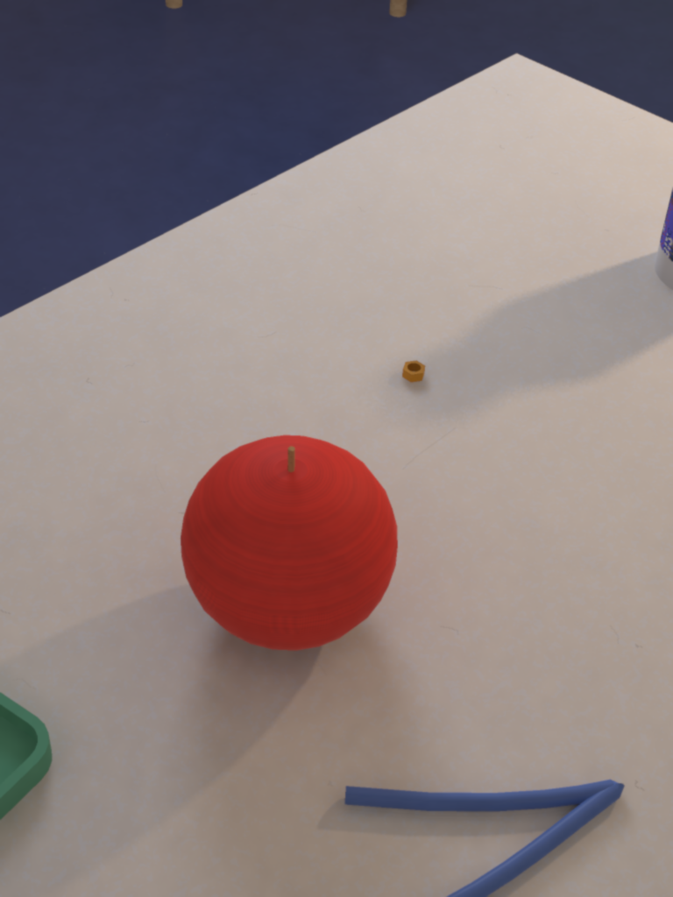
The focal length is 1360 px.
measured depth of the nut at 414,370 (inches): 25.3
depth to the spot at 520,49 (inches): 88.1
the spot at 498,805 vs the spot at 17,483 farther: spot at 17,483
